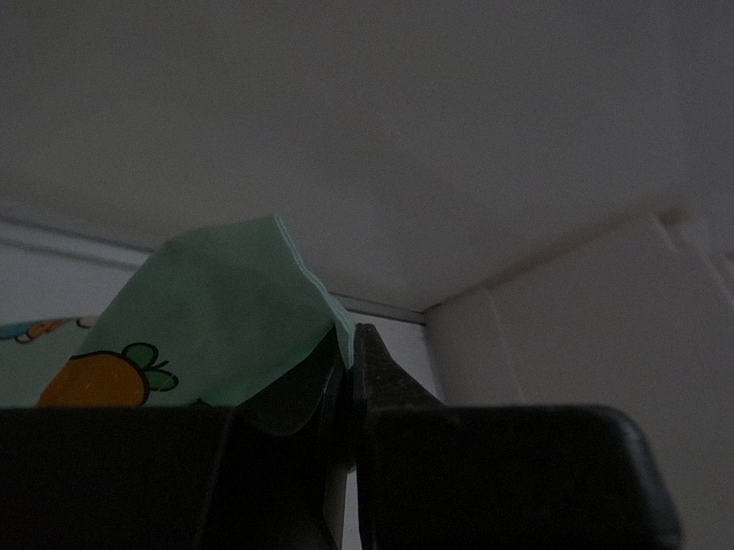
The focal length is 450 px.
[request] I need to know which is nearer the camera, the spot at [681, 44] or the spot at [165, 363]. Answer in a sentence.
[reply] Comparing the spot at [681, 44] with the spot at [165, 363], the nearer to the camera is the spot at [165, 363].
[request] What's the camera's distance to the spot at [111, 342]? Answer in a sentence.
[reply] The z-distance from the camera to the spot at [111, 342] is 179 millimeters.
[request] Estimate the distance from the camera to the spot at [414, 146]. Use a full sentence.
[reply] The distance between the camera and the spot at [414, 146] comes out to 487 millimeters.
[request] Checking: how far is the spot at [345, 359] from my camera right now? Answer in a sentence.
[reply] The camera sees the spot at [345, 359] at a depth of 108 millimeters.
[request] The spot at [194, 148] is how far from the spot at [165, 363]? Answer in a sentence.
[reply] Going straight from the spot at [165, 363] to the spot at [194, 148] covers 294 millimeters.
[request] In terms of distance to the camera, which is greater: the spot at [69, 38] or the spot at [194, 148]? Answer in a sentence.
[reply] When the spot at [69, 38] and the spot at [194, 148] are compared by camera distance, the farther is the spot at [194, 148].
